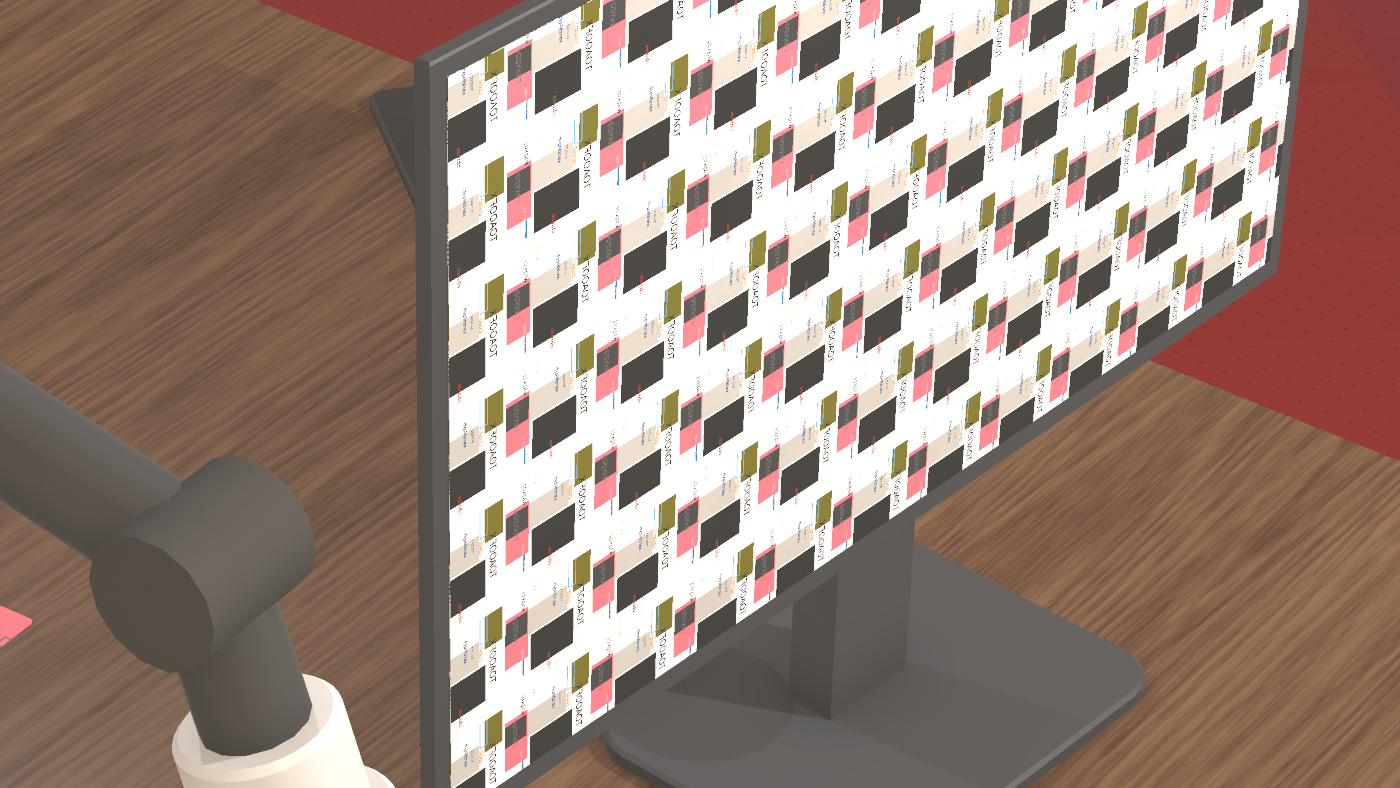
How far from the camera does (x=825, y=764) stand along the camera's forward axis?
209.4 cm

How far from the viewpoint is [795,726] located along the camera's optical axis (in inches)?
83.31

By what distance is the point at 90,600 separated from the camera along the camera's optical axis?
219.7 centimetres

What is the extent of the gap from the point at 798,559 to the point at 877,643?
11.9cm

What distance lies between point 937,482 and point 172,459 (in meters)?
0.422

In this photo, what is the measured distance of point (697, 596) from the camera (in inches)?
77.51

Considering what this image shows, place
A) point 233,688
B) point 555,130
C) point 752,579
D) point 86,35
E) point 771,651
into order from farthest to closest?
point 86,35 → point 771,651 → point 752,579 → point 555,130 → point 233,688

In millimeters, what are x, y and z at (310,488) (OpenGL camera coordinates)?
(-192, -47, -2278)

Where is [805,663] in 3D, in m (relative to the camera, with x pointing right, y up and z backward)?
(0.048, -0.123, -2.115)

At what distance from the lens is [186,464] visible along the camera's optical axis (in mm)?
2292

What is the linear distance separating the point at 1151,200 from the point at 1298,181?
1.860 meters

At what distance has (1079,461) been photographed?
2315 mm

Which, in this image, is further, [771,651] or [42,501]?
[771,651]

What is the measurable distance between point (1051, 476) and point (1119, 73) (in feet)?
0.974

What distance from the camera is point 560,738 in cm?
192.9

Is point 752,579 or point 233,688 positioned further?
point 752,579

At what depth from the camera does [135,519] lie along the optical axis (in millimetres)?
1625

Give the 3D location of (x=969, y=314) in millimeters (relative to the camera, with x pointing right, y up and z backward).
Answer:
(119, 35, -2052)

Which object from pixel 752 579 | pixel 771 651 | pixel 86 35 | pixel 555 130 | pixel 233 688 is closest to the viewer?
pixel 233 688

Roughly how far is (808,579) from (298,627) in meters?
0.281

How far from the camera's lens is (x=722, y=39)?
1819 mm

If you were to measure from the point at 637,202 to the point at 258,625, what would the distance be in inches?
10.74
